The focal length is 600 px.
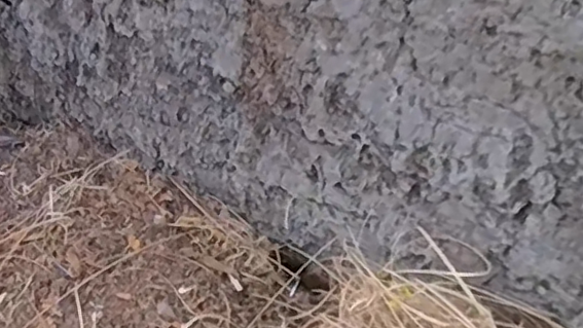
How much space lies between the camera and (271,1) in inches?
35.10

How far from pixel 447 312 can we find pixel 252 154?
0.38m

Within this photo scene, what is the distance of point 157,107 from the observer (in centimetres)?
108.6

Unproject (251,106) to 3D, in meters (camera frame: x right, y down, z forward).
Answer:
(-0.071, -0.095, 1.006)

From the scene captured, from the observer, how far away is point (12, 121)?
1239mm

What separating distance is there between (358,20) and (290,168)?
0.28 metres

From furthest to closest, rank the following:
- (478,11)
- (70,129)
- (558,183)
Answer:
(70,129) > (558,183) > (478,11)

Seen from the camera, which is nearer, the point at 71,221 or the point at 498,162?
the point at 498,162

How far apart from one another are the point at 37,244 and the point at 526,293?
0.79 m

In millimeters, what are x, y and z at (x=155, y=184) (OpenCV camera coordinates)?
(-267, 40, 1153)

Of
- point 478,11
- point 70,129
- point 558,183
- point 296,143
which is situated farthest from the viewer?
point 70,129

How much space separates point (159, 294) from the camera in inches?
39.05

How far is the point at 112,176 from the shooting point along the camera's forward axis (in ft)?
3.74

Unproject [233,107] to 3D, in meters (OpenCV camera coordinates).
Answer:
(-0.101, -0.096, 1.025)

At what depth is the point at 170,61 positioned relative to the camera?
3.398 ft

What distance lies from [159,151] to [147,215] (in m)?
0.13

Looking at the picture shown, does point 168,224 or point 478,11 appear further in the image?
point 168,224

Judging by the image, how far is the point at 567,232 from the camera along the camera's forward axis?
92.4 cm

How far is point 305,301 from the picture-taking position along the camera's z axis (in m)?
1.03

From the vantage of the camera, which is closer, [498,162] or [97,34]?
[498,162]

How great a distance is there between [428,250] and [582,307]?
0.21 m

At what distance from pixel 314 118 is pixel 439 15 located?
0.767ft

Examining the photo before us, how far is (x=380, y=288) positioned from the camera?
2.883 feet
